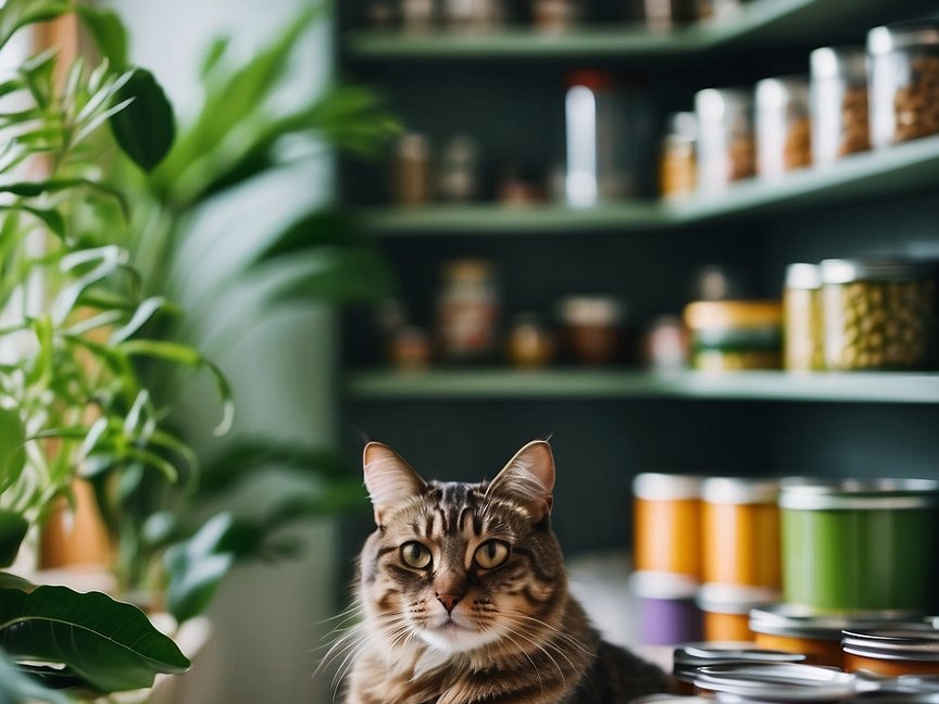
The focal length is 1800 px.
How wide do my fingers need to spread to hold the orange can seen at (x=741, y=531)?
Answer: ~0.08 meters.
